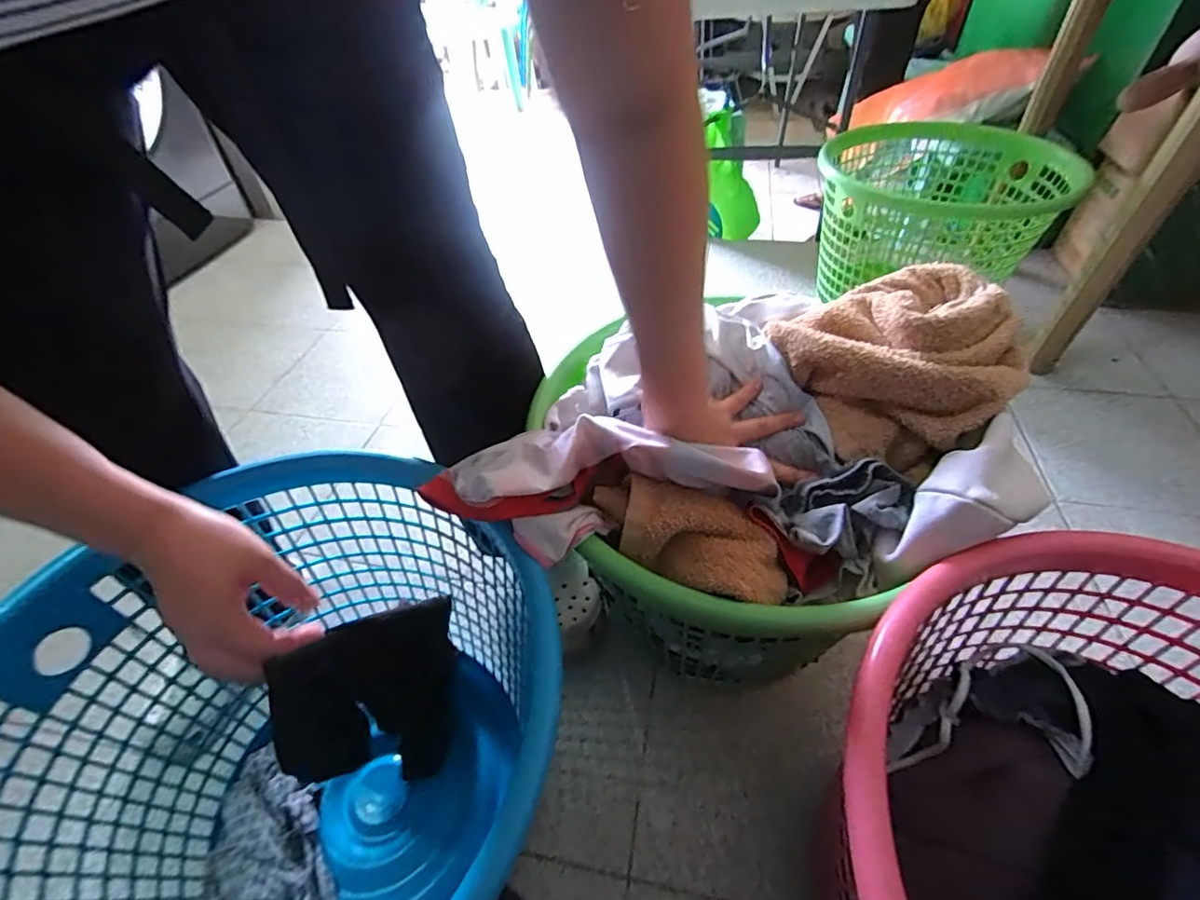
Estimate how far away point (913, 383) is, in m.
0.46
